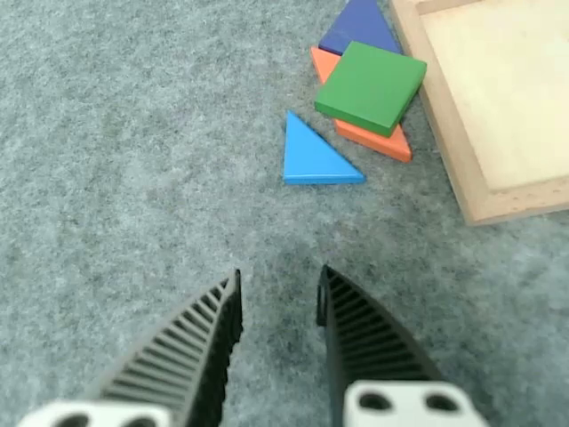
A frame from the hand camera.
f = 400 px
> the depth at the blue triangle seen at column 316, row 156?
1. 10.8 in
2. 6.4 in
2
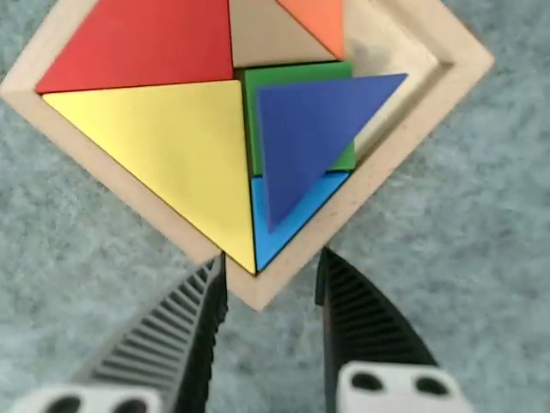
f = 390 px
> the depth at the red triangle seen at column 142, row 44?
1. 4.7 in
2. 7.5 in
1
